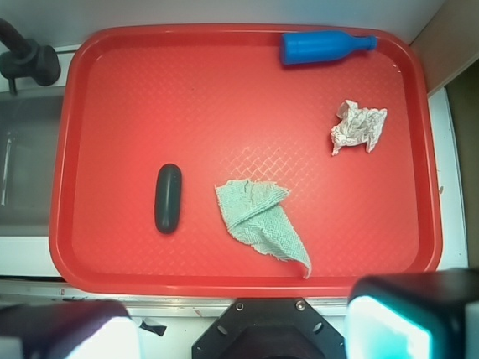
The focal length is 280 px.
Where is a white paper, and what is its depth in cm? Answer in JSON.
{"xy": [359, 125], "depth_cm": 28.5}
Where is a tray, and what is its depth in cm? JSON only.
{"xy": [242, 265], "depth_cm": 29.3}
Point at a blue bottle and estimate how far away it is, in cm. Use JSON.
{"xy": [324, 48], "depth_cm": 30.1}
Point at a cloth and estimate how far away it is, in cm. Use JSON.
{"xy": [262, 220], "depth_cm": 28.3}
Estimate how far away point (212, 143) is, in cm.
30.8
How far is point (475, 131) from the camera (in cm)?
28.8
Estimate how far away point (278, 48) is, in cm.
32.5
